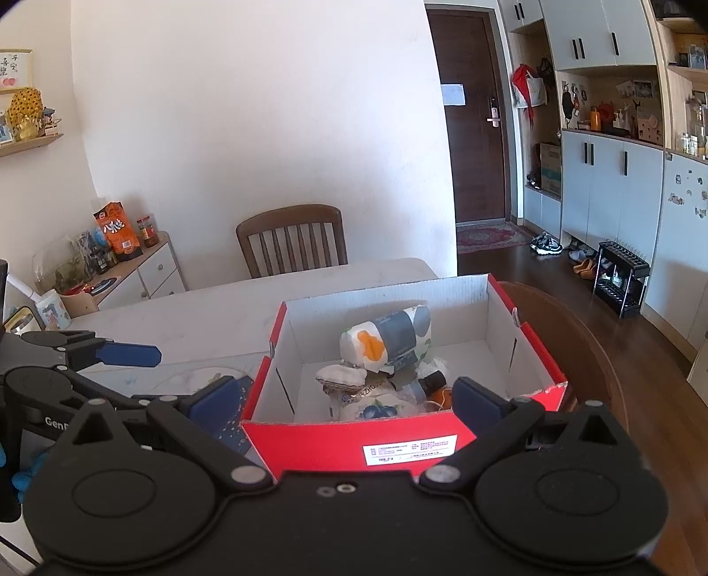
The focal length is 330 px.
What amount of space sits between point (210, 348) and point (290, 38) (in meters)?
1.190

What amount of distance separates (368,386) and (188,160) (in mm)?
1295

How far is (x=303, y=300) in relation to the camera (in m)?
0.429

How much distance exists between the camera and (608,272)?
162.0 centimetres

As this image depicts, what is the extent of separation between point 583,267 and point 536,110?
57.51 inches

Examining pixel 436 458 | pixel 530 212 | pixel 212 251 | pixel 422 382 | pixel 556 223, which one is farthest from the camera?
pixel 530 212

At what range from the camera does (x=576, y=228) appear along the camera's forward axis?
1975 millimetres

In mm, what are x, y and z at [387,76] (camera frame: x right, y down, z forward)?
(154, -884, 1069)

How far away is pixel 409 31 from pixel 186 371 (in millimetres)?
1382

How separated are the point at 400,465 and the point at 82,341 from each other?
293 mm

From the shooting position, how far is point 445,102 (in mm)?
2401

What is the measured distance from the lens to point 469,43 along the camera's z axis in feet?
6.947

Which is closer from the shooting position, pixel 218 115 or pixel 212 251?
pixel 218 115

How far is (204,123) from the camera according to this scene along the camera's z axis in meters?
1.123

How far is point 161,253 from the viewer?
1.274 metres

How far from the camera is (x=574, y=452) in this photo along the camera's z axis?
0.179 feet

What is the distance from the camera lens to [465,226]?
2.944 metres

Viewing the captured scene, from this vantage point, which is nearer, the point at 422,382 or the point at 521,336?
the point at 521,336

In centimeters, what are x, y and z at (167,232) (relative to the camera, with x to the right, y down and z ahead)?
(-83.7, -32.4, 134.8)

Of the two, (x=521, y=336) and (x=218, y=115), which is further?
(x=218, y=115)

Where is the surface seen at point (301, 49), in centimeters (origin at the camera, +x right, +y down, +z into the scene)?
(-18.3, -98.6, 100.1)

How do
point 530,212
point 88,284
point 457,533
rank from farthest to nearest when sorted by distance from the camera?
point 530,212
point 88,284
point 457,533

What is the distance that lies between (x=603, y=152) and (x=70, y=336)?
242.0 cm
